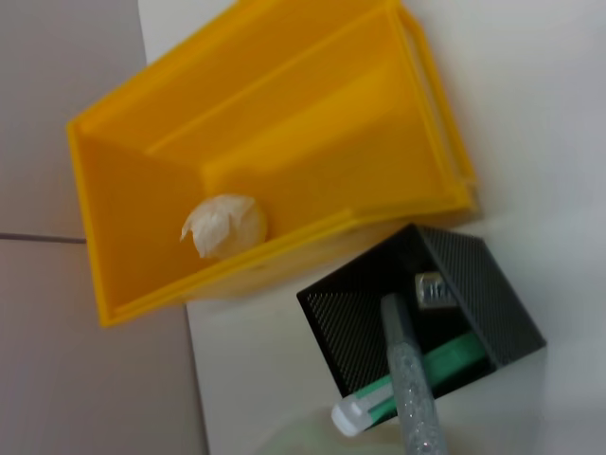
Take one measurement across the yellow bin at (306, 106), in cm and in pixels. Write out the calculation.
True size ≈ 23.3 cm
Edges: (82, 205), (438, 79)
Apparent size = sqrt((438 - 82)^2 + (205 - 79)^2) = 378 px
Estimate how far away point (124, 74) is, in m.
0.50
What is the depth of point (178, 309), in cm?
47.0
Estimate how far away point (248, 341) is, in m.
0.44
